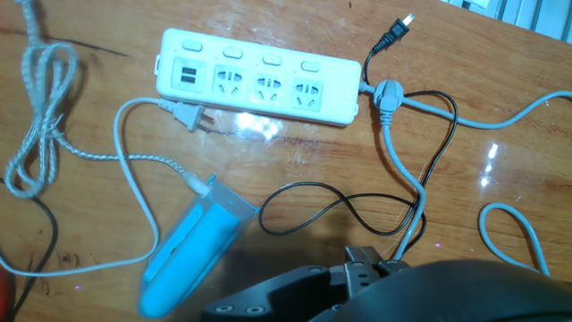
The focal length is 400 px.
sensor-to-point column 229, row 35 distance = 0.460 m
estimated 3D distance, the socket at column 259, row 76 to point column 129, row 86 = 0.146 m
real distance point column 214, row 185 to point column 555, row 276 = 0.447 m
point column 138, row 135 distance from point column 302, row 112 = 0.184 m
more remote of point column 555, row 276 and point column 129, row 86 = point column 555, row 276
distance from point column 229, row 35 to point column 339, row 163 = 0.194 m
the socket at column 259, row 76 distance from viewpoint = 0.433 m
